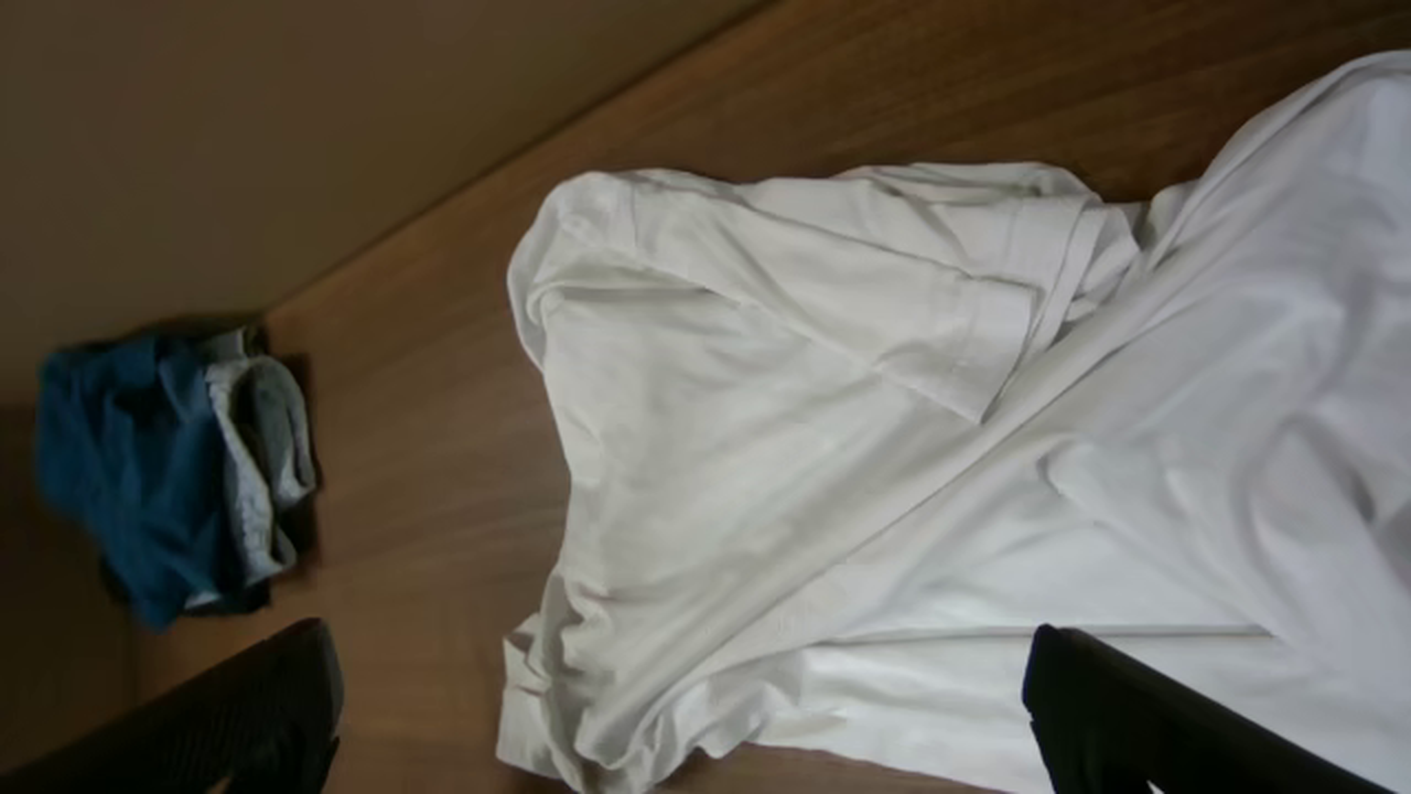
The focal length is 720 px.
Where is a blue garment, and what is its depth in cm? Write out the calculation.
Location: (128, 448)
Opposite edges: (110, 347), (159, 627)
Size in the image = sqrt((159 - 110)**2 + (627 - 347)**2) = 284 px
Actual size ~ 26.1 cm
Depth = focal length * actual size / size in the image = 720 * 26.1 / 284 = 66.2 cm
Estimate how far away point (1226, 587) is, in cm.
25.4
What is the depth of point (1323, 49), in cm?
24.3
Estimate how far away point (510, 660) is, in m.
0.44
